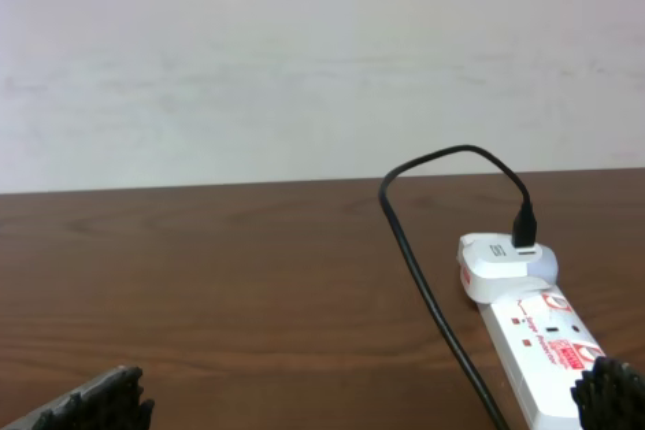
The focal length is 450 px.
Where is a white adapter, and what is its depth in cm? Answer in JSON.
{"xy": [548, 348], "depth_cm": 29.3}
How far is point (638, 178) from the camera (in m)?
0.572
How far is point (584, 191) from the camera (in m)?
0.547
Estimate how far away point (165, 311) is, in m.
0.383
